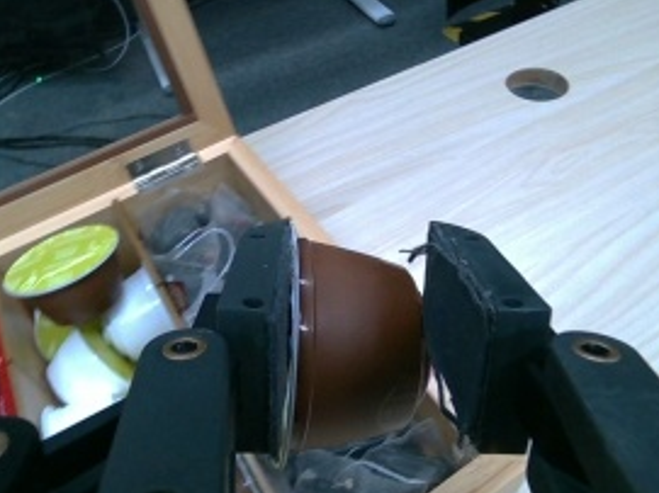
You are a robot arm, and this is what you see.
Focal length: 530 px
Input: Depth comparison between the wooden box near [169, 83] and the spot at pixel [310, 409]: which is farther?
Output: wooden box near [169, 83]
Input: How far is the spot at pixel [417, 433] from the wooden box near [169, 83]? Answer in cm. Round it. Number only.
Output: 23
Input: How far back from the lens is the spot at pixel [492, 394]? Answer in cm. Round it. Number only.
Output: 8
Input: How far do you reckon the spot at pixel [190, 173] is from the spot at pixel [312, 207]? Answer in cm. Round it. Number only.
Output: 10
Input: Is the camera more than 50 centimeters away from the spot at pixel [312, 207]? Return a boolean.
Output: False
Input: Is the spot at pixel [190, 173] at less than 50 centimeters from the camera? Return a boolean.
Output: True
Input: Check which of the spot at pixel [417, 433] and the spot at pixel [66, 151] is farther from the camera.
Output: spot at pixel [66, 151]
